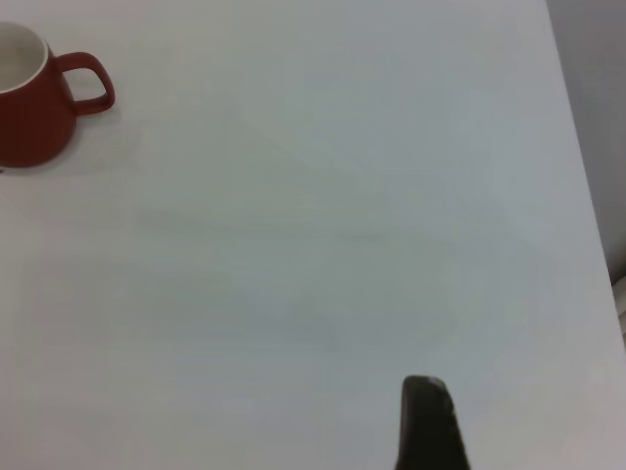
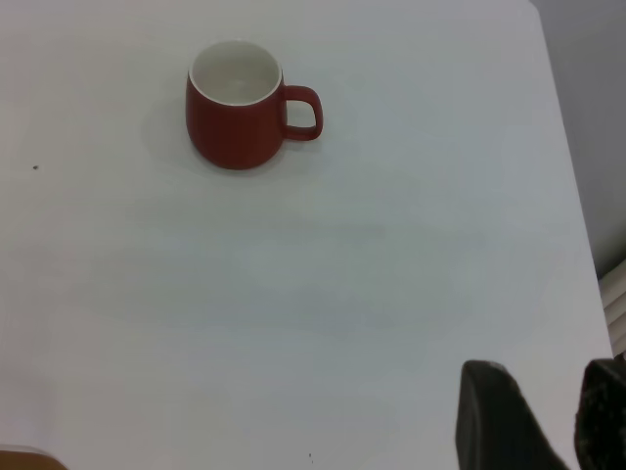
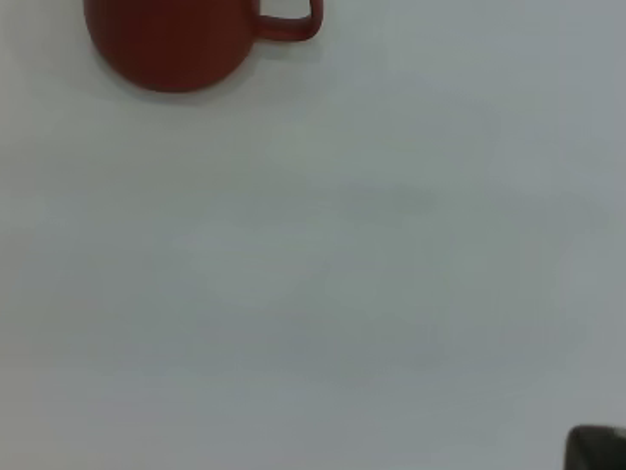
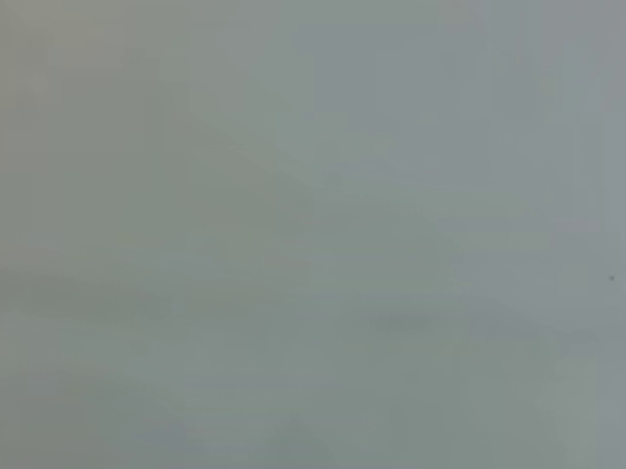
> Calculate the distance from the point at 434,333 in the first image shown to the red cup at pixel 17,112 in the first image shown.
35.6 cm
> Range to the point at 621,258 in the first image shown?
120.9 cm
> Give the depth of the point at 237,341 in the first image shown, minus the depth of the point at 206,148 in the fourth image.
-10.3 cm
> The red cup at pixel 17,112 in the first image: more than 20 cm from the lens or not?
yes
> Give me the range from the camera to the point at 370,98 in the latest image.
61.6 cm
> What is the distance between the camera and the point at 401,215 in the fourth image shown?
57.5 cm
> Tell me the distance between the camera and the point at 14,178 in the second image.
54.0 cm
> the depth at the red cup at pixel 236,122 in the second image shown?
50.1 cm
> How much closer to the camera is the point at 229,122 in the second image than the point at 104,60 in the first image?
11.3 cm
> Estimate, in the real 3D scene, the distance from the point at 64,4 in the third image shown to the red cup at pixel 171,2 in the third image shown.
11.8 cm
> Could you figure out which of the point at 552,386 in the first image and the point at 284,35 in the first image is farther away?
the point at 284,35 in the first image
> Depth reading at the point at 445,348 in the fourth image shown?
53.5 cm
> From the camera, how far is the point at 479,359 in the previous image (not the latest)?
50.3 cm
